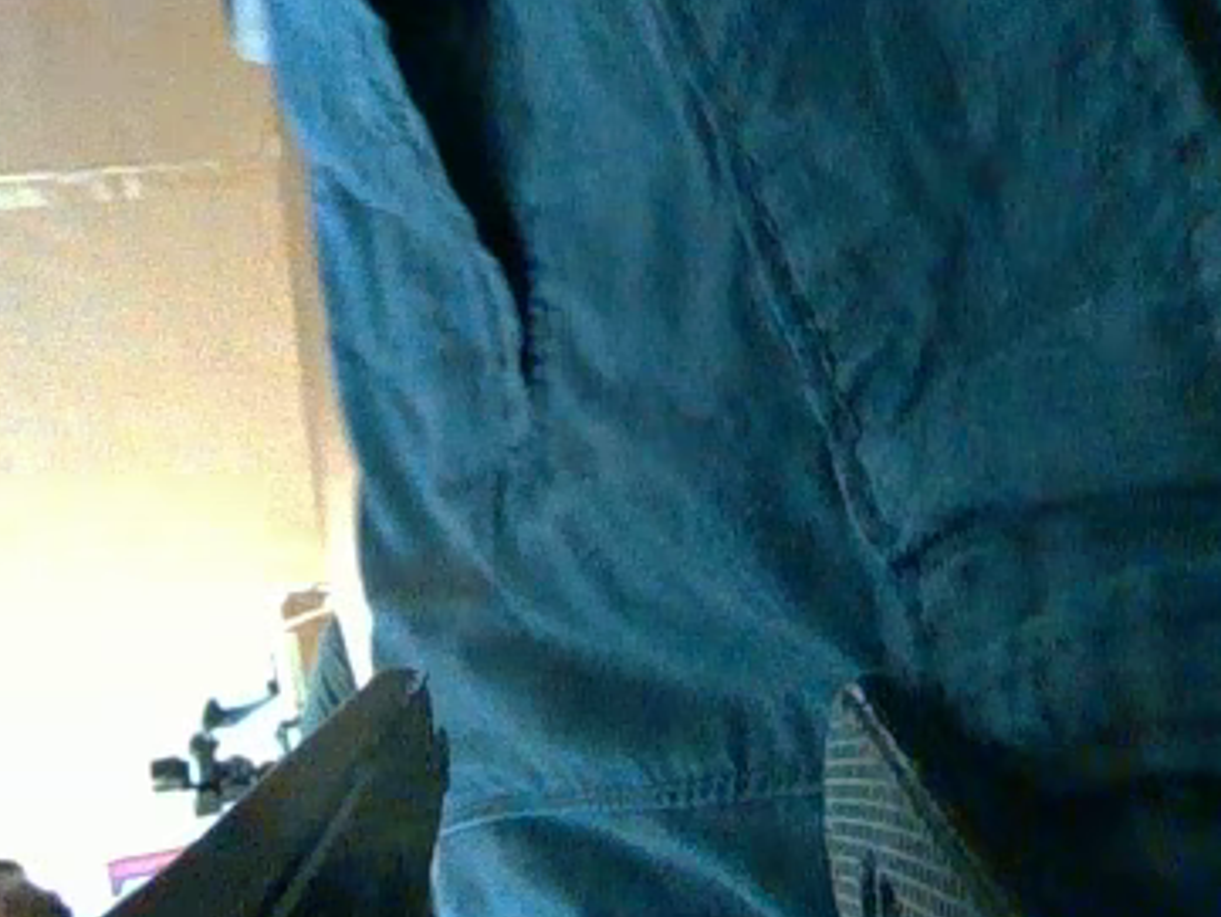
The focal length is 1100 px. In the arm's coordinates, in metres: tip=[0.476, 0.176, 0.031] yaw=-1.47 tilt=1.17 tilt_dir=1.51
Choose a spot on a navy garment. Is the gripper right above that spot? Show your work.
Navy garment: pixel (901, 356)
Where the gripper would land: (860, 665)
Offset right in the image ≈ -0.001 m
Offset up in the image ≈ 0.029 m
Image right, in the arm's axes = (cos(yaw), sin(yaw)) = (cos(-1.47), sin(-1.47)) = (0.101, -0.995)
Image up, in the arm's axes = (-sin(yaw), cos(yaw)) = (0.995, 0.101)
Move = offset right * image right + offset up * image up = -0.001 * (0.101, -0.995) + 0.029 * (0.995, 0.101) = (0.029, 0.004) m
Target = tip + move = (0.476, 0.176) + (0.029, 0.004) = (0.505, 0.180) m
Length of the move = sqrt(0.029^2 + 0.004^2) = 0.029 m
Lined up (within 0.02 m)? 0.029 >= 0.02, so no
